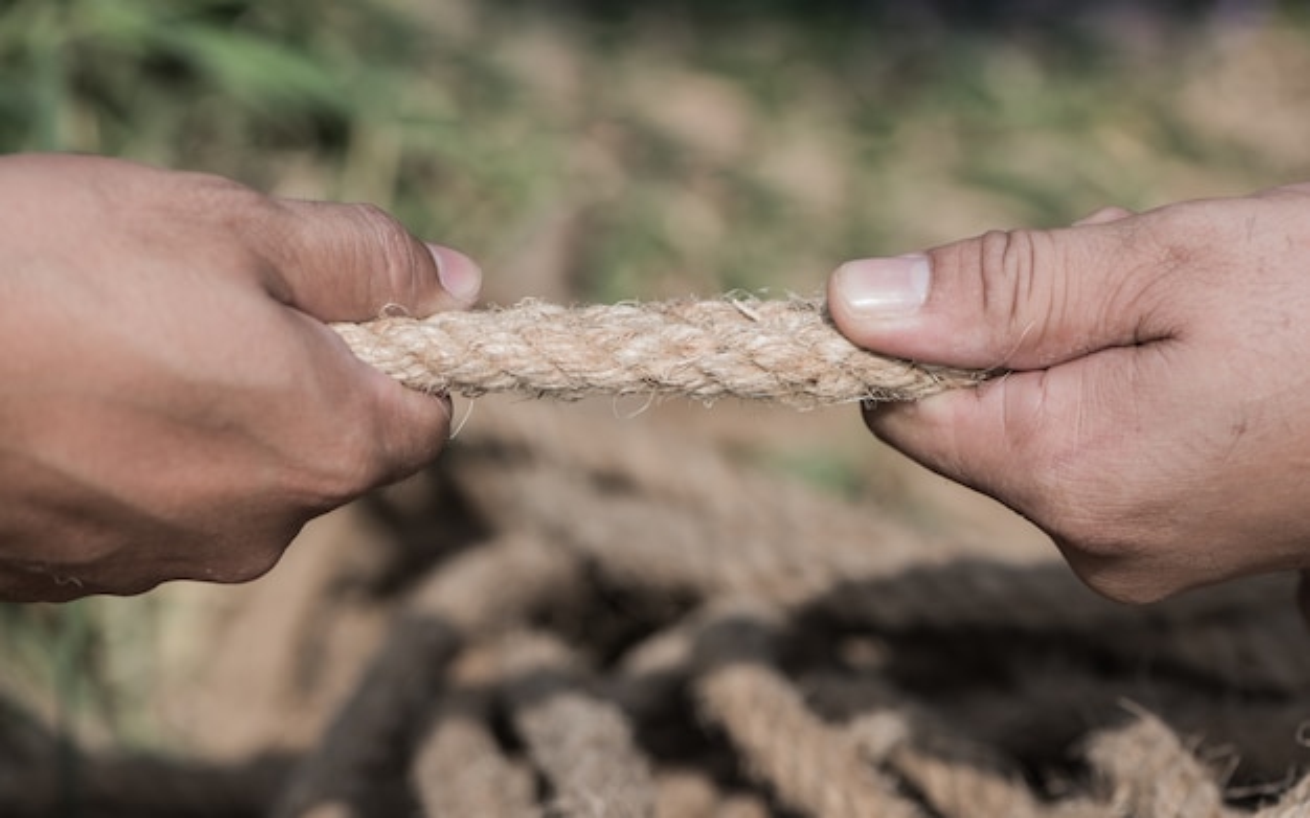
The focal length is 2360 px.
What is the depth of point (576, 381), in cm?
46.0
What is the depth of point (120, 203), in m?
0.41
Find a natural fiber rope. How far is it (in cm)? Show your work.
Location: (647, 354)
Opposite edges: (346, 342), (974, 373)
Span in pixels = √((974 − 346)² + (373 − 342)²) = 629 px
Real span ≈ 12.2 cm
Depth = focal length × real span / span in pixels = 2360 × 12.2 / 629 = 45.8 cm
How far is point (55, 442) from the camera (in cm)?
39.8
